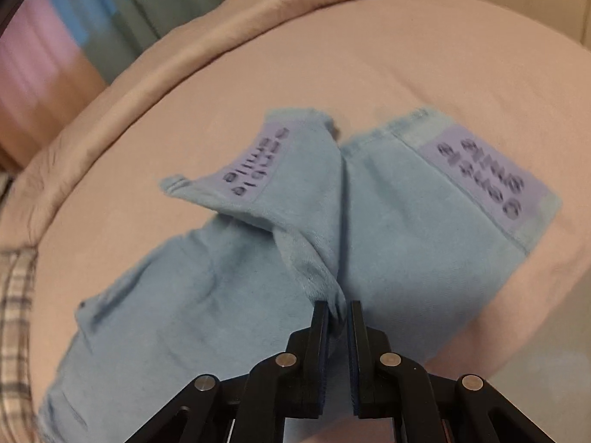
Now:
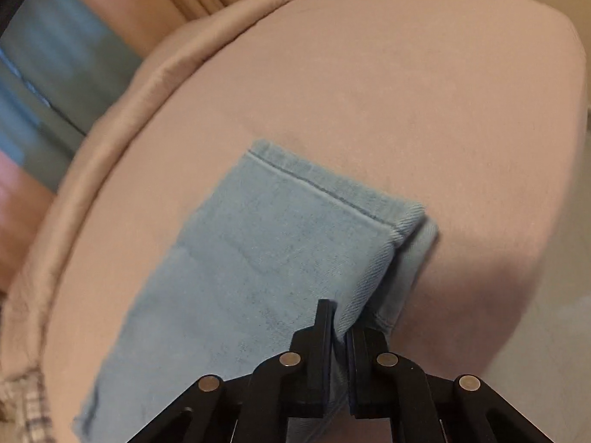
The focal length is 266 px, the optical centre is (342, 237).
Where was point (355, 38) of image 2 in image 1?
[493, 54]
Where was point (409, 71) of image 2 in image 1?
[538, 102]
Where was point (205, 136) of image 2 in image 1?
[351, 72]
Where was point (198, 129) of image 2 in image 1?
[338, 64]
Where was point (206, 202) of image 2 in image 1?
[373, 126]
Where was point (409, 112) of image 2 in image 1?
[541, 131]
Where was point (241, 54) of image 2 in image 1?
[372, 16]
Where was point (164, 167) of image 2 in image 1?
[293, 82]
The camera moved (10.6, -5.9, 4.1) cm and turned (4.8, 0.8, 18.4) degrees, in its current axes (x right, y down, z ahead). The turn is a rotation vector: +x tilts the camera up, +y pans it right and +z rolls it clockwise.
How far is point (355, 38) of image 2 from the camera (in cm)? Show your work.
Same point in image 1: (493, 54)
Lens distortion: too large to triangulate
Estimated depth ≈ 24.9 cm
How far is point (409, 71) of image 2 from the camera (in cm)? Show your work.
Same point in image 1: (538, 102)
Lens distortion: too large to triangulate
Estimated depth ≈ 18.6 cm
